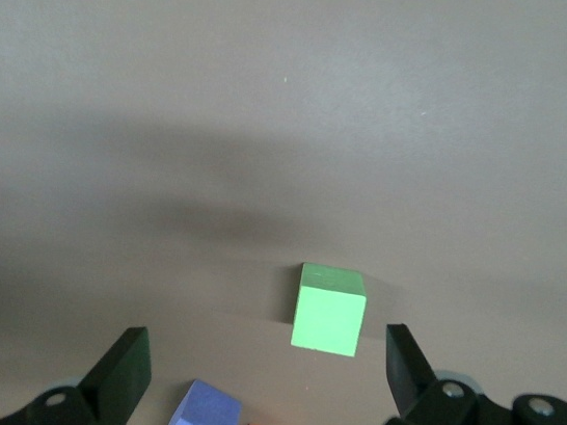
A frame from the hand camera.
Q: Straight-line distance, gripper fingertips to the purple block?
A: 11.9 inches
